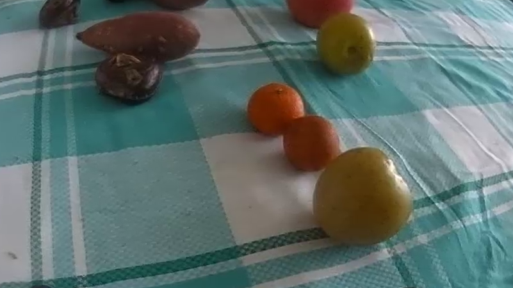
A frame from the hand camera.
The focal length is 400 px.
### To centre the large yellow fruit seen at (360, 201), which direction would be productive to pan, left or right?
right

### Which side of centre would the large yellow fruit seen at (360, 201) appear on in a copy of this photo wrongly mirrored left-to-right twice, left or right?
right

